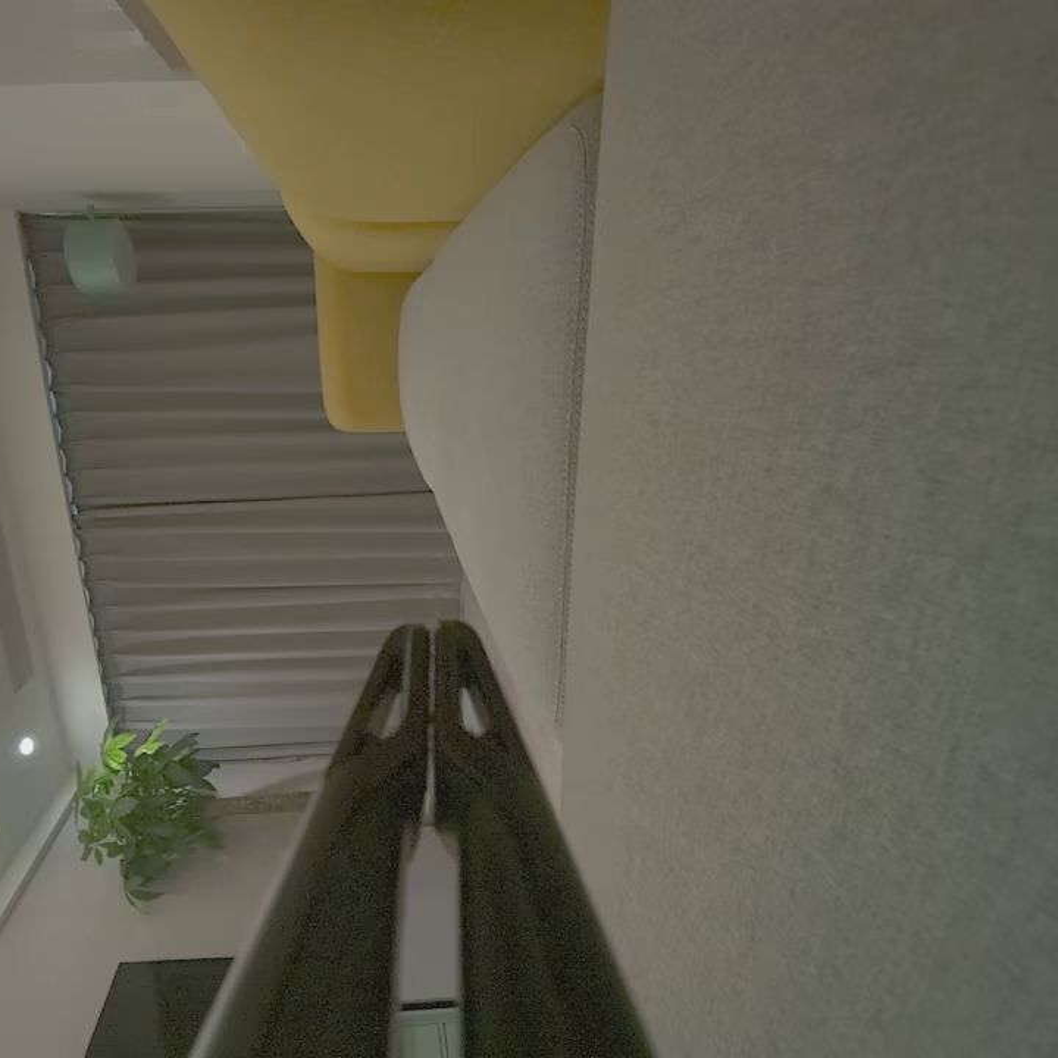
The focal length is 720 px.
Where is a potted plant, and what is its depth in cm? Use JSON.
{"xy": [146, 801], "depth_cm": 328.4}
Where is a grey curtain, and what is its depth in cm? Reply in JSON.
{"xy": [249, 560], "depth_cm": 386.7}
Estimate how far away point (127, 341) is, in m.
3.474
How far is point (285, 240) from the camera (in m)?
3.361
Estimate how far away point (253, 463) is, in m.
3.695
